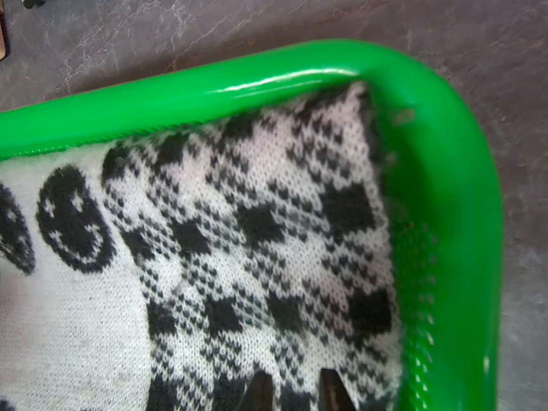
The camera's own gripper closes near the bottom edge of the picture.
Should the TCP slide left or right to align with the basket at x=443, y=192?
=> right
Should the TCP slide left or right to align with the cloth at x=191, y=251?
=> left
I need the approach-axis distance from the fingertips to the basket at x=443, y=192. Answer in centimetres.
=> 3.1
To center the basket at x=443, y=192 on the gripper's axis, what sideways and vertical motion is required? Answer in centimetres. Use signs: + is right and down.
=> 5.2, -5.4
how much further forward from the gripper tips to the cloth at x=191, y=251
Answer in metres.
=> 0.061
